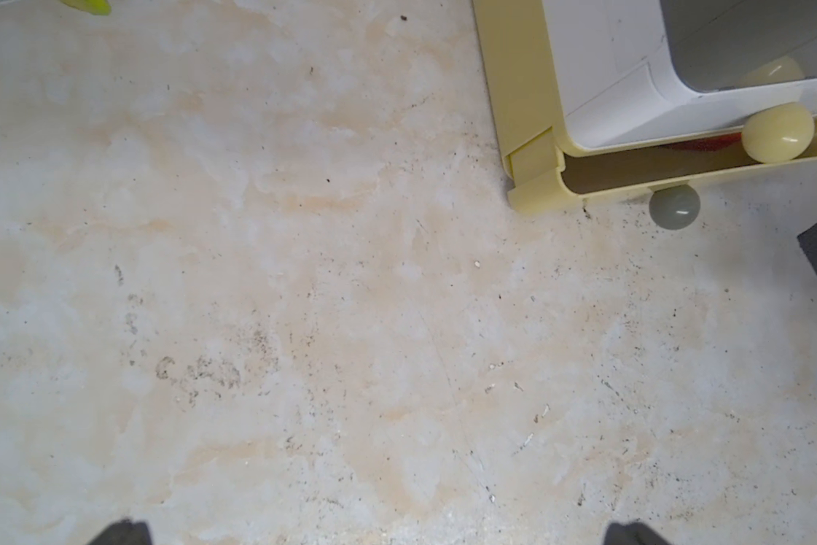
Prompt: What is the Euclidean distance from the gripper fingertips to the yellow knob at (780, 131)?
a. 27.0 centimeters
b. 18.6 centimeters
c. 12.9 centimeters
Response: a.

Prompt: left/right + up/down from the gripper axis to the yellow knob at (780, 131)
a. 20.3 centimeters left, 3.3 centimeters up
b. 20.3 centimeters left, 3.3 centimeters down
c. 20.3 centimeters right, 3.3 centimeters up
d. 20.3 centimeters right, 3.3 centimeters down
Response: c.

